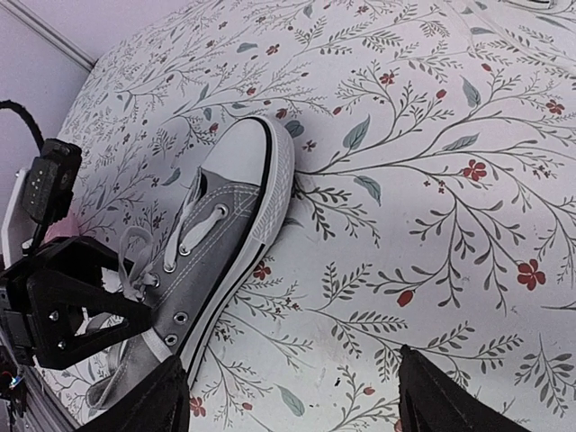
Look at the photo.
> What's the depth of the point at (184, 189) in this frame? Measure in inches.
approximately 11.2 inches
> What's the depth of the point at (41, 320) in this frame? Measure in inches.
approximately 5.3 inches
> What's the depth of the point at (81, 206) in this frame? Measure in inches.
approximately 15.0 inches
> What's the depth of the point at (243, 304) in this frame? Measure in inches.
approximately 8.5 inches
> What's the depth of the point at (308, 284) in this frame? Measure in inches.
approximately 7.8 inches
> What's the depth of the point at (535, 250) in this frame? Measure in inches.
approximately 5.5 inches
